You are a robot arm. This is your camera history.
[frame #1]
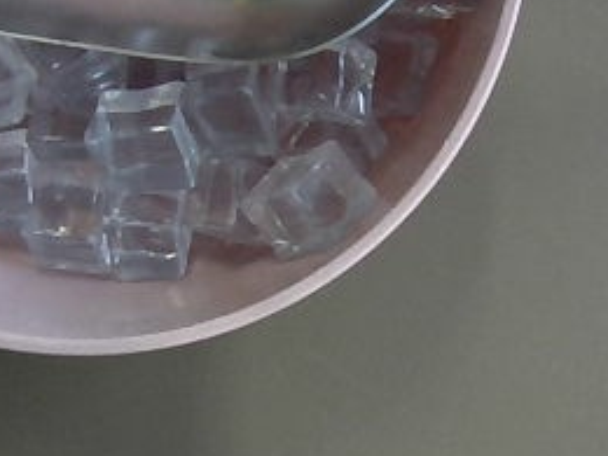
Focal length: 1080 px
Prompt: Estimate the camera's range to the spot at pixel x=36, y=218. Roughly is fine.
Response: The depth is 296mm.

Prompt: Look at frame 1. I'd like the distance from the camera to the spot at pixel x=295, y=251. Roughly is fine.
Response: 280mm, roughly.

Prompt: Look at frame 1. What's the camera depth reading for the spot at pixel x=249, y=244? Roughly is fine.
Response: 294mm or so.

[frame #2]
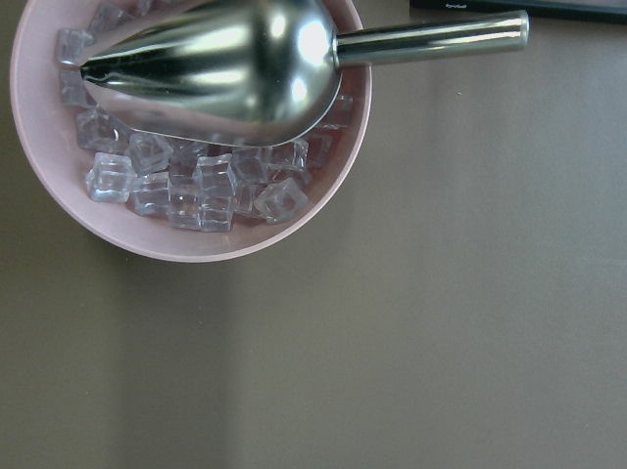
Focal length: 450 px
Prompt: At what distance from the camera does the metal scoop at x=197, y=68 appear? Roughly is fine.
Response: Approximately 246mm.

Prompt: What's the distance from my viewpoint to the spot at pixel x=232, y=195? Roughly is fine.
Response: Somewhere near 295mm.

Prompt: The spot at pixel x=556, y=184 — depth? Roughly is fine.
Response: 359mm.

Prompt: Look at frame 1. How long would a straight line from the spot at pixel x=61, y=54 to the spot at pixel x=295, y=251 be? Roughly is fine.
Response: Best guess: 77mm.

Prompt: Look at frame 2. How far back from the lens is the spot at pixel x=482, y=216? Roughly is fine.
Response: About 358mm.

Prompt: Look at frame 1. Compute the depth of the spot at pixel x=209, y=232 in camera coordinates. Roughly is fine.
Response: About 295mm.

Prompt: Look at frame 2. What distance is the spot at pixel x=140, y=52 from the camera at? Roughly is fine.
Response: It's roughly 253mm from the lens.

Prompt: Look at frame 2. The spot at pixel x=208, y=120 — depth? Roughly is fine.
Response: About 261mm from the camera.

